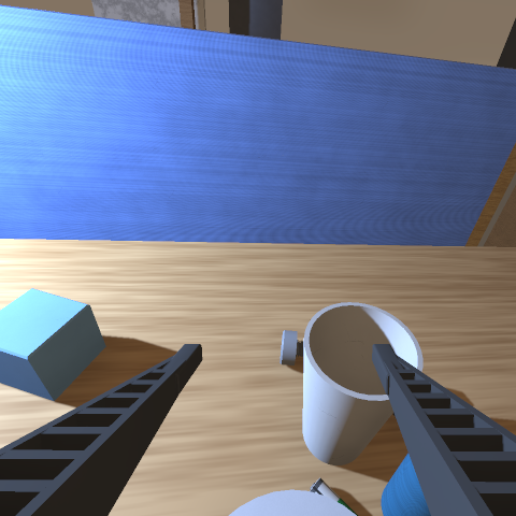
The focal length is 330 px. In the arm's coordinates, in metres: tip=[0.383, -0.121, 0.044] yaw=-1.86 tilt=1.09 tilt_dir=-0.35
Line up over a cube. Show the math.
Cube: pixel (38, 343)
Spot straight below the gripper: (272, 470)
Gap right in the picture ~ -0.171 m
Gap up in the picture ~ 0.051 m
Picture right, in the arm's axes = (cos(yaw), sin(yaw)) = (cos(-1.86), sin(-1.86)) = (-0.285, -0.958)
Picture up, in the arm's axes = (-sin(yaw), cos(yaw)) = (0.958, -0.285)
Move = gap right * picture right + gap up * picture up = -0.171 * (-0.285, -0.958) + 0.051 * (0.958, -0.285) = (0.098, 0.149) m
Target = tip + move = (0.383, -0.121) + (0.098, 0.149) = (0.481, 0.028) m
Distance to move = sqrt(0.098**2 + 0.149**2) = 0.178 m
Lined up to begin with (within 0.02 m)? 0.178 >= 0.02, so no
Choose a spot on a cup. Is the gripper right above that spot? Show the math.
Cup: pixel (352, 368)
Spot straight below the gripper: (272, 470)
Gap right in the picture ~ 0.054 m
Gap up in the picture ~ 0.056 m
Picture right, in the arm's axes = (cos(yaw), sin(yaw)) = (cos(-1.86), sin(-1.86)) = (-0.285, -0.958)
Picture up, in the arm's axes = (-sin(yaw), cos(yaw)) = (0.958, -0.285)
Move = gap right * picture right + gap up * picture up = 0.054 * (-0.285, -0.958) + 0.056 * (0.958, -0.285) = (0.038, -0.068) m
Target = tip + move = (0.383, -0.121) + (0.038, -0.068) = (0.421, -0.189) m
Distance to move = sqrt(0.038**2 + (-0.068)**2) = 0.078 m
Lined up (within 0.02 m)? 0.078 >= 0.02, so no
